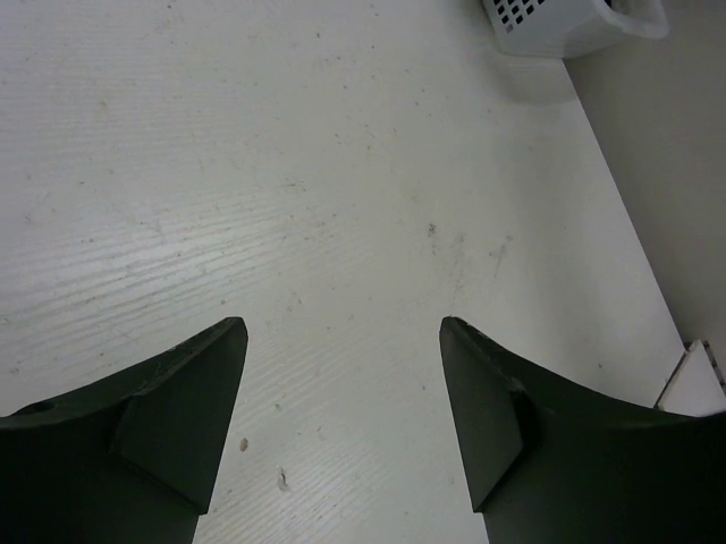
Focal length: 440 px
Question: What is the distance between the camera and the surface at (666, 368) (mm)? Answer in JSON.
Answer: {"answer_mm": 524}

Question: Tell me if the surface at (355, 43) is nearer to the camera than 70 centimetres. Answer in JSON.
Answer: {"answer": true}

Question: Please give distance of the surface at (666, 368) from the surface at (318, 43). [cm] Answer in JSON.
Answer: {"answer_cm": 53.0}

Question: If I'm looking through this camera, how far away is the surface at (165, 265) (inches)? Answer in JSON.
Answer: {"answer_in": 8.3}

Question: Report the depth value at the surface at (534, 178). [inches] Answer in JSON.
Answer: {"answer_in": 17.5}

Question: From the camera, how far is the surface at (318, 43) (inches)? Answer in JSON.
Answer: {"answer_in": 12.1}

